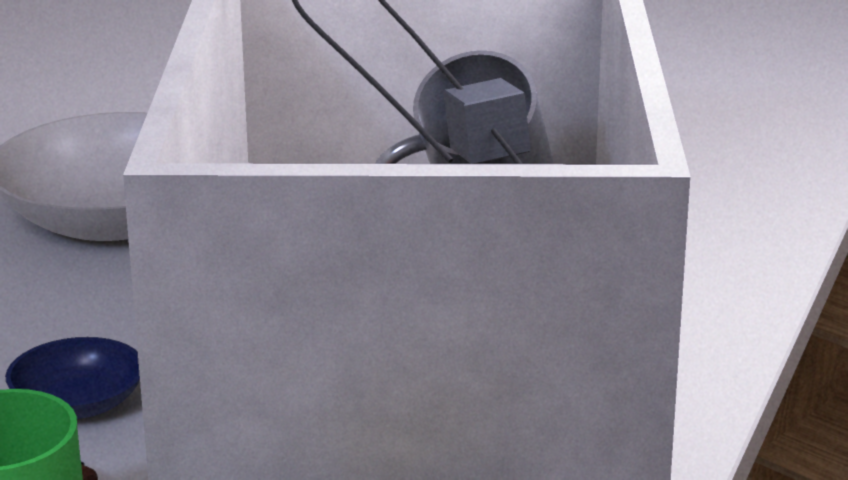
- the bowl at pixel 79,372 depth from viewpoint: 112.0 centimeters
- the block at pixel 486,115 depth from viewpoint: 102.8 centimeters
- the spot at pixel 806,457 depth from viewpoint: 223.0 centimeters
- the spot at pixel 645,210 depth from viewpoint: 85.9 centimeters
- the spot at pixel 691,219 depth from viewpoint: 132.0 centimeters
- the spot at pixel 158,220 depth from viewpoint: 86.5 centimeters
